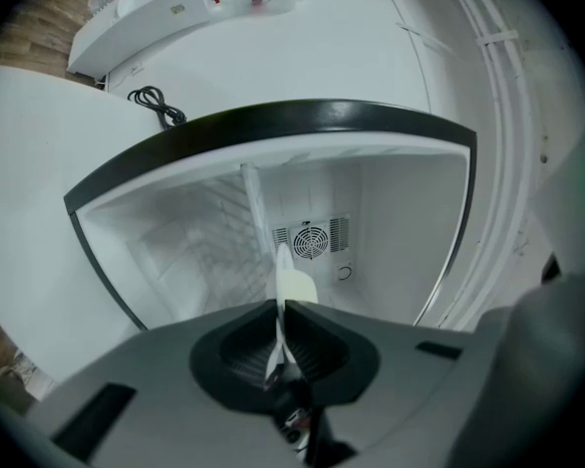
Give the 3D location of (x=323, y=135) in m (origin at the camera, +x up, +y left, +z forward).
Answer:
(0.057, -0.019, 0.077)

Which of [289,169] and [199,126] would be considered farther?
[289,169]

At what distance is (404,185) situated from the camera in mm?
201

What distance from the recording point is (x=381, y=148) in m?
0.10

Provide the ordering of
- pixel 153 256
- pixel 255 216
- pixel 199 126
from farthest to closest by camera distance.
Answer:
1. pixel 153 256
2. pixel 255 216
3. pixel 199 126

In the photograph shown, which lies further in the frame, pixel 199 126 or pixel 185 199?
pixel 185 199

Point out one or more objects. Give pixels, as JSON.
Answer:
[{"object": "plate", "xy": [285, 282]}]

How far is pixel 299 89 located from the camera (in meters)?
0.34

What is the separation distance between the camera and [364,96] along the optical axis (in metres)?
0.40

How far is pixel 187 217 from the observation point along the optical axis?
25.9cm

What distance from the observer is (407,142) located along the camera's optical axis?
8.6cm

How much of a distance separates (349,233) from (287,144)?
31.5cm

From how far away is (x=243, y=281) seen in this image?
365mm

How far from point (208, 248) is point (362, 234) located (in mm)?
361

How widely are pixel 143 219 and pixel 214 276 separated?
0.736 feet

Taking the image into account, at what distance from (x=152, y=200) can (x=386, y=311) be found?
488 millimetres

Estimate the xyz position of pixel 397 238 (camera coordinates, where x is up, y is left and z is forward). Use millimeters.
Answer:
(-10, -188, 244)

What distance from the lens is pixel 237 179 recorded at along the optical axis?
0.27 m
